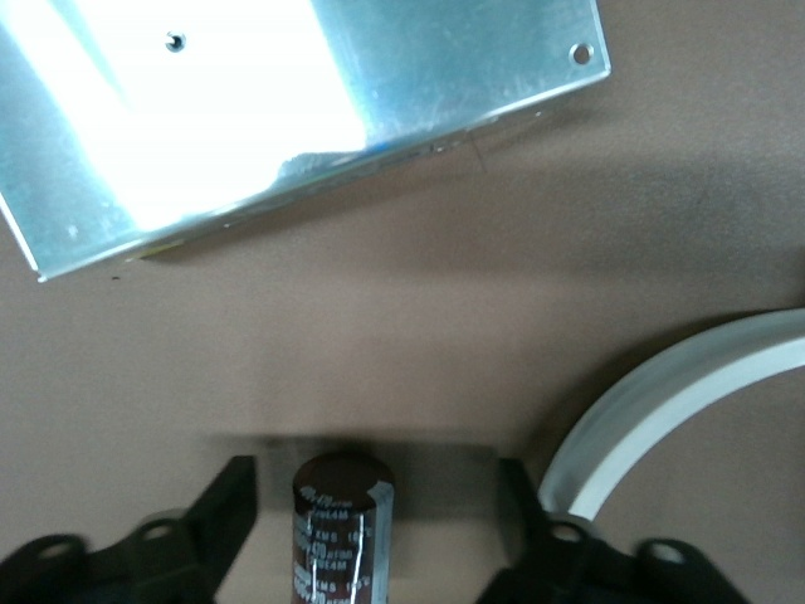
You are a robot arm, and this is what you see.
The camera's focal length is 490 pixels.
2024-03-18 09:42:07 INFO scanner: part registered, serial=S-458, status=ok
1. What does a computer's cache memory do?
It keeps frequently used data close to the processor so it can be reached faster.
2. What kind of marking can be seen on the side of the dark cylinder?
It has pale printed letters and numbers along with a light stripe.
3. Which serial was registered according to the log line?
The registered serial was S-458.
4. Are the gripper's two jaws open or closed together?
Open
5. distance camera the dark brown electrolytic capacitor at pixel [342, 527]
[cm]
around 13.2 cm
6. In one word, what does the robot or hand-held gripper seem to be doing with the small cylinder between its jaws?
Grasping
